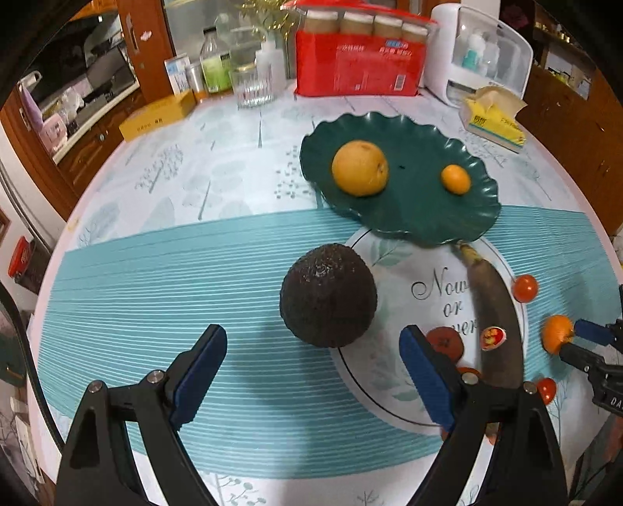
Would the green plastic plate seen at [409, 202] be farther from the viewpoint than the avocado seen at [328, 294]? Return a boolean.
true

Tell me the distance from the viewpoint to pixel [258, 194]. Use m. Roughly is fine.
around 0.25 meters

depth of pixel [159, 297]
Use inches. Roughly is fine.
around 7 inches

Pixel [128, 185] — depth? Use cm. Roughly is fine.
around 29 centimeters

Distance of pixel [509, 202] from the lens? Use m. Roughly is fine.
around 0.24 meters

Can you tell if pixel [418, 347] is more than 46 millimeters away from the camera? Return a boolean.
true

